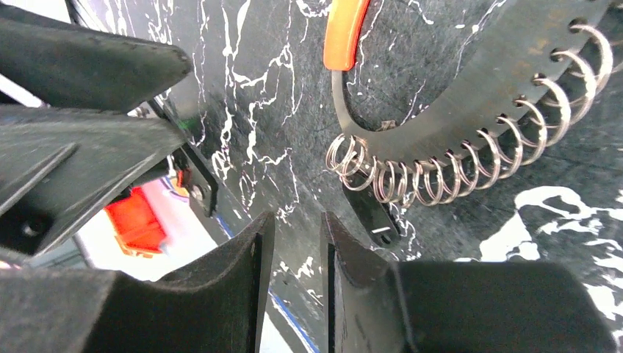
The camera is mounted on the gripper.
### So how far away from us is point (517, 20) in this picture in cm? No need to be exact. Tell me briefly.
Depth: 10 centimetres.

### Camera distance of point (427, 90) in cm? No need to be exact. Tell me briefly.
About 13 centimetres from the camera.

### Please tell me whether point (535, 139) or point (211, 267) is farther from the camera. Tell me briefly.
That's point (535, 139).

### Compared with point (422, 115), is point (80, 134) closer to the camera?
yes

### What's the range from the camera to point (401, 71) in cm? No need to be exact. Tell me briefly.
About 14 centimetres from the camera.

